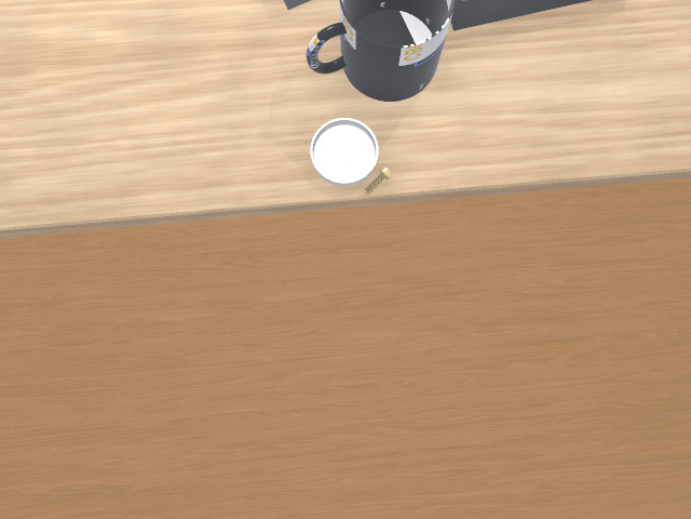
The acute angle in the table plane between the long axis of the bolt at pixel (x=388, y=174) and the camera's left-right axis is 45°.
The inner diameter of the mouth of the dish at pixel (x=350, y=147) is 56 mm.
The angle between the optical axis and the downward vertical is 11°.
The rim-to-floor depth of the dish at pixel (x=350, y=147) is 11 mm.
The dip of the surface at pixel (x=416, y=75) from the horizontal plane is 89°.
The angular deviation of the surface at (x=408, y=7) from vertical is 2°.
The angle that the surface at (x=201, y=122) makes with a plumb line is 90°.
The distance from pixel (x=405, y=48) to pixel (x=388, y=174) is 130 mm.
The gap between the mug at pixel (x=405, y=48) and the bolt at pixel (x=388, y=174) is 63 mm.
